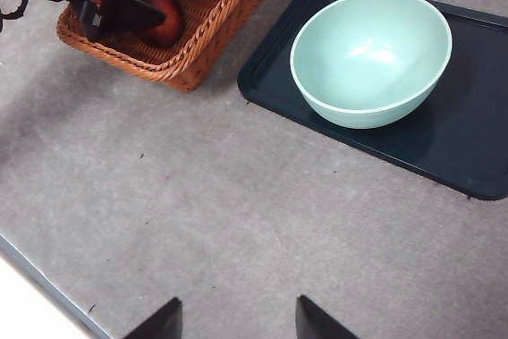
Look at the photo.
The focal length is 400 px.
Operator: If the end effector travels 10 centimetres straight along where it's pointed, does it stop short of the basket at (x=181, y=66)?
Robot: yes
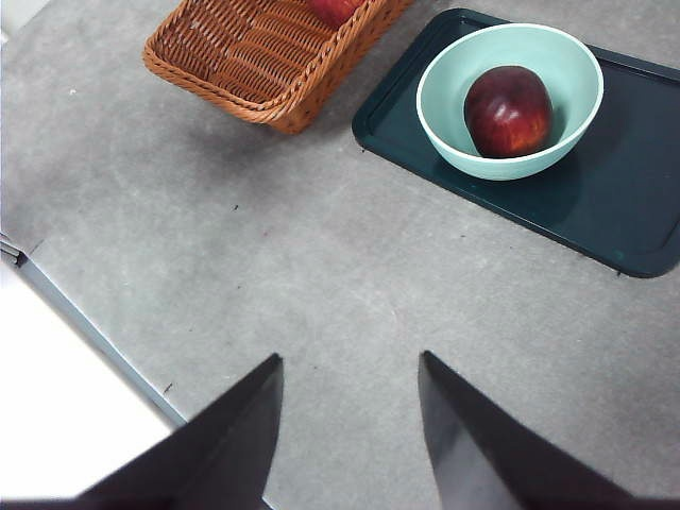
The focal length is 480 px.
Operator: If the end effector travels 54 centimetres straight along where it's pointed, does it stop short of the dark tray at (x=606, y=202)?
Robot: no
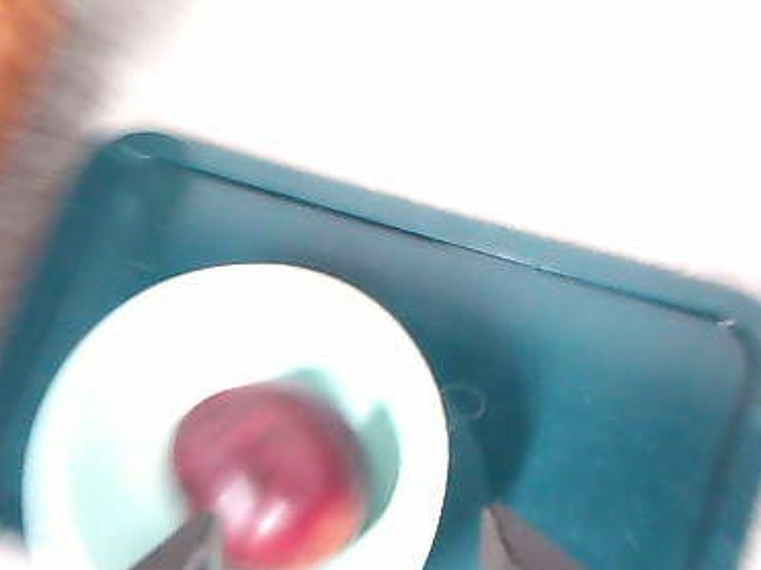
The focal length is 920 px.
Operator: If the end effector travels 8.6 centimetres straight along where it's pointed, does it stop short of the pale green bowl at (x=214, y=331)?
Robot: yes
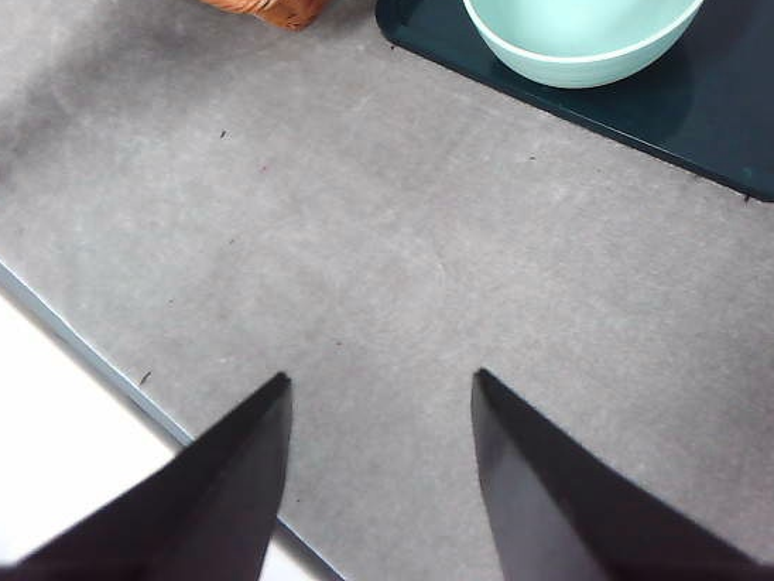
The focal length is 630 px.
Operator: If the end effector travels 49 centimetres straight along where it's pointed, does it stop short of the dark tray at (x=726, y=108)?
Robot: no
